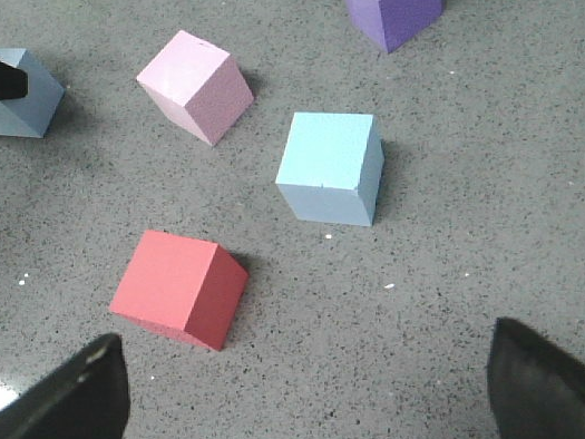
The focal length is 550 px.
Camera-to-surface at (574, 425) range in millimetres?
84 mm
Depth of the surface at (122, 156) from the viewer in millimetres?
515 mm
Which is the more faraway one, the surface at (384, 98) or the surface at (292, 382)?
The surface at (384, 98)
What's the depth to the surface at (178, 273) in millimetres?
369 mm
